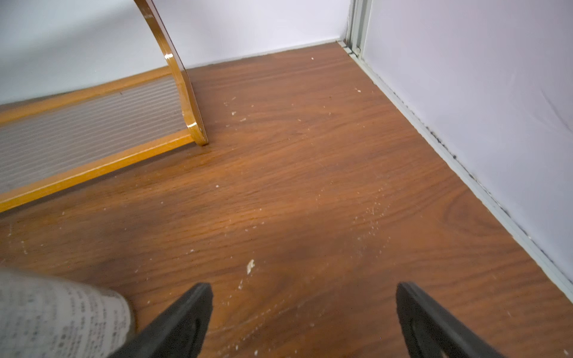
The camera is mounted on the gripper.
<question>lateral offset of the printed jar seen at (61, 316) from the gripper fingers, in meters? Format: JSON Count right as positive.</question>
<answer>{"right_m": -0.119}</answer>
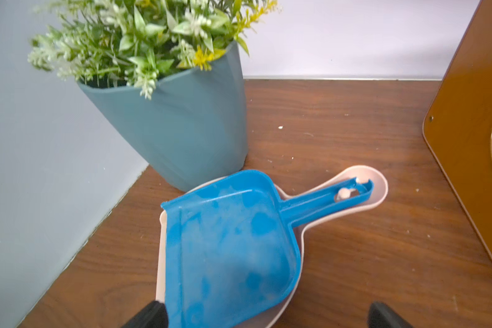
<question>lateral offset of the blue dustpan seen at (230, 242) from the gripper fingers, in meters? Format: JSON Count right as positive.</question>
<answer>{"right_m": -0.029}</answer>
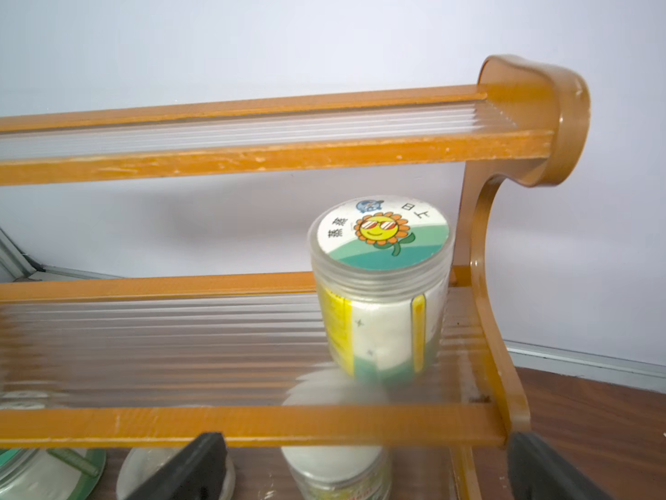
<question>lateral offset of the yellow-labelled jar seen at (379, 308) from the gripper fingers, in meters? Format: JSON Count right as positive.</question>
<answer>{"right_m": 0.014}</answer>
